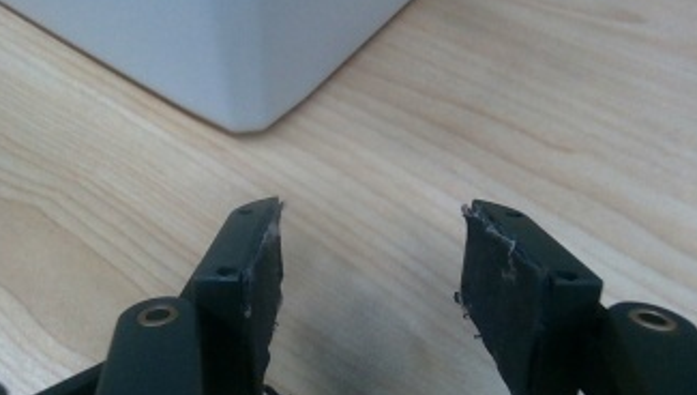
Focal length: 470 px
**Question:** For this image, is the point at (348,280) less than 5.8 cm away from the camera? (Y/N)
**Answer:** N

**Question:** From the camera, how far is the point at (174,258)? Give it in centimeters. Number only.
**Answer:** 12.9

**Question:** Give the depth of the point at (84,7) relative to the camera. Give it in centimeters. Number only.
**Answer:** 14.8

